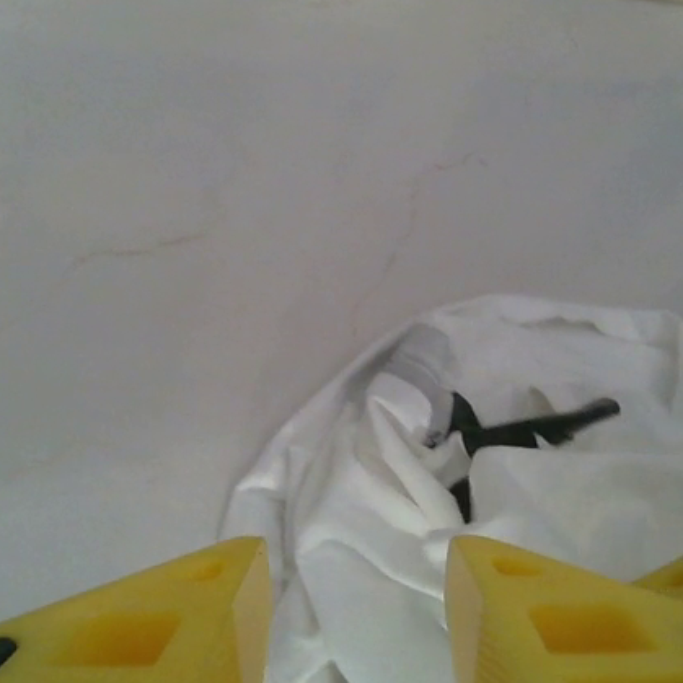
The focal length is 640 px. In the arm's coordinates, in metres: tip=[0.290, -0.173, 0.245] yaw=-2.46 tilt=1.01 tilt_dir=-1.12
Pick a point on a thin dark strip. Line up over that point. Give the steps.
Thin dark strip: pixel (535, 423)
Where the gripper would land: (181, 652)
Offset right in the picture ≈ 0.148 m
Offset up in the picture ≈ 0.099 m
Picture right, in the arm's axes = (cos(yaw), sin(yaw)) = (cos(-2.46), sin(-2.46)) = (-0.777, -0.630)
Picture up, in the arm's axes = (-sin(yaw), cos(yaw)) = (0.630, -0.777)
Move = offset right * picture right + offset up * picture up = 0.148 * (-0.777, -0.630) + 0.099 * (0.630, -0.777) = (-0.053, -0.170) m
Target = tip + move = (0.290, -0.173) + (-0.053, -0.170) = (0.237, -0.343) m
Distance to move = sqrt((-0.053)^2 + (-0.170)^2) = 0.178 m
Already lined up (within 0.02 m)? 0.178 >= 0.02, so no
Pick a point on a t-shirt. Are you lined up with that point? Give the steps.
T-shirt: pixel (512, 511)
Where the gripper would land: (181, 652)
Offset right in the picture ≈ 0.124 m
Offset up in the picture ≈ 0.053 m
Picture right, in the arm's axes = (cos(yaw), sin(yaw)) = (cos(-2.46), sin(-2.46)) = (-0.777, -0.630)
Picture up, in the arm's axes = (-sin(yaw), cos(yaw)) = (0.630, -0.777)
Move = offset right * picture right + offset up * picture up = 0.124 * (-0.777, -0.630) + 0.053 * (0.630, -0.777) = (-0.063, -0.119) m
Target = tip + move = (0.290, -0.173) + (-0.063, -0.119) = (0.227, -0.292) m
Distance to move = sqrt((-0.063)^2 + (-0.119)^2) = 0.135 m
Lined up (within 0.02 m)? 0.135 >= 0.02, so no
